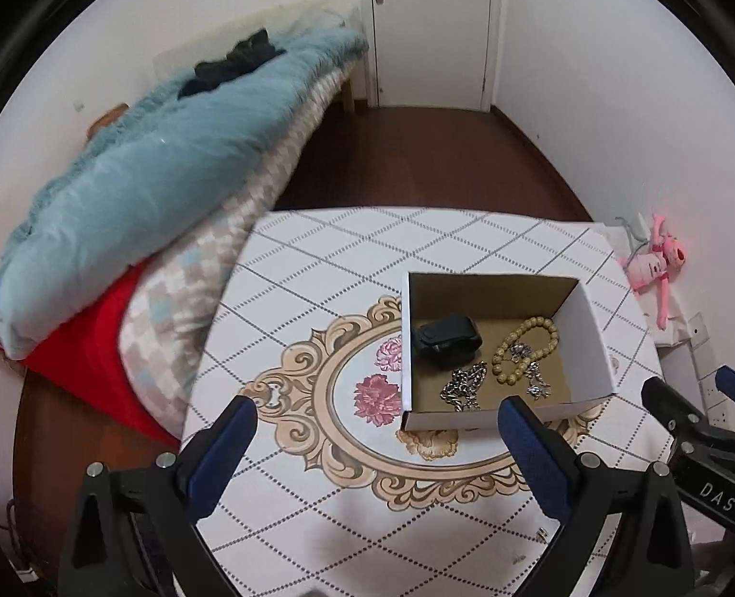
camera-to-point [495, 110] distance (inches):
68.2
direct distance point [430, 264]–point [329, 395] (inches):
7.4
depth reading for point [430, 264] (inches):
13.4
